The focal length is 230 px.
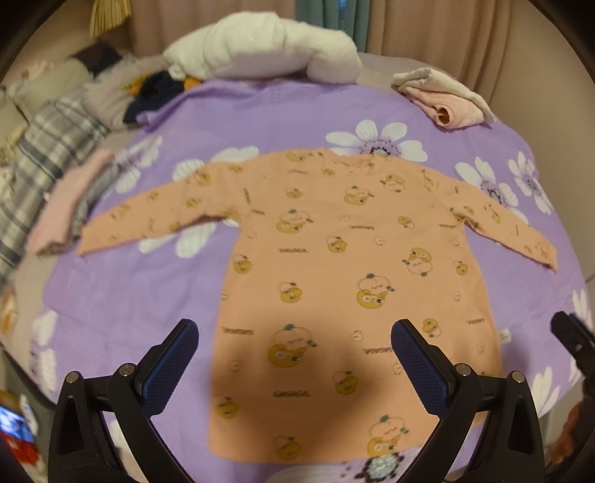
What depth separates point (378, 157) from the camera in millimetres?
383

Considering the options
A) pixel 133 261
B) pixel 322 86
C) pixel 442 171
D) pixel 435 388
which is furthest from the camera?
pixel 322 86

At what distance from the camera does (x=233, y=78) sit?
0.44 meters

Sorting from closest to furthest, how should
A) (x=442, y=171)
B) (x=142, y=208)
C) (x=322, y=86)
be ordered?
1. (x=142, y=208)
2. (x=442, y=171)
3. (x=322, y=86)

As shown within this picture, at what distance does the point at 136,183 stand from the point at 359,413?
535 mm

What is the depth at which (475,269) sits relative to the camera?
25.9cm

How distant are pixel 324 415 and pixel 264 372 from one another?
7.4 centimetres

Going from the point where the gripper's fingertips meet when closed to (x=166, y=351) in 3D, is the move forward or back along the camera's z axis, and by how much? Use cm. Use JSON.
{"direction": "back", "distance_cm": 5.4}

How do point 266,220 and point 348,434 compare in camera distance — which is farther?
point 266,220

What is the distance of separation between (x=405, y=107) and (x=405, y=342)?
61.0 cm

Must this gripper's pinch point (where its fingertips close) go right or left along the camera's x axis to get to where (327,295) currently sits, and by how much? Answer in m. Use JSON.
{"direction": "right", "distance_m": 0.035}

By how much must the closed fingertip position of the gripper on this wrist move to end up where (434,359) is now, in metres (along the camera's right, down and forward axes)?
(0.054, 0.005, -0.060)

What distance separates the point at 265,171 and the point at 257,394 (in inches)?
12.78

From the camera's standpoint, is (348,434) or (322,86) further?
(322,86)

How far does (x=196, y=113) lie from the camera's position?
1.445ft

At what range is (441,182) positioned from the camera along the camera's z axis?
0.35 m

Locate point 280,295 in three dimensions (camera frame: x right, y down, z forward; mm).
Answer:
(-17, 45, 249)

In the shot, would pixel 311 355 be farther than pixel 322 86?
No

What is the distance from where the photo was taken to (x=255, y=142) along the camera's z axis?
425 mm

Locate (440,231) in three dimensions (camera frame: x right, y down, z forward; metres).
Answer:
(0.219, -0.035, 0.297)

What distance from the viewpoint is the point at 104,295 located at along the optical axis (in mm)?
246

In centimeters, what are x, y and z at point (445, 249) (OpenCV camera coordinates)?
(21.5, -0.7, 28.1)

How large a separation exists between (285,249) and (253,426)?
205 mm

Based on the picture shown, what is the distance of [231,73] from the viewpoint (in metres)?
0.42

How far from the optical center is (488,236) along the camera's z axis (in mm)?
295

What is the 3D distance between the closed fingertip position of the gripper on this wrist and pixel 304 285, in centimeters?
12.7

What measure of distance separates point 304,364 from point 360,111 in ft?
1.79
